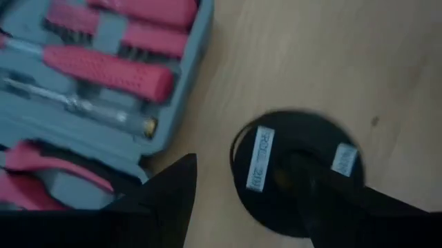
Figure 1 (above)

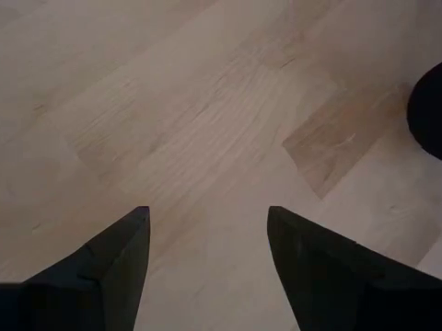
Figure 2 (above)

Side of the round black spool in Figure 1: right.
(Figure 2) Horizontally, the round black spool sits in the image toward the right.
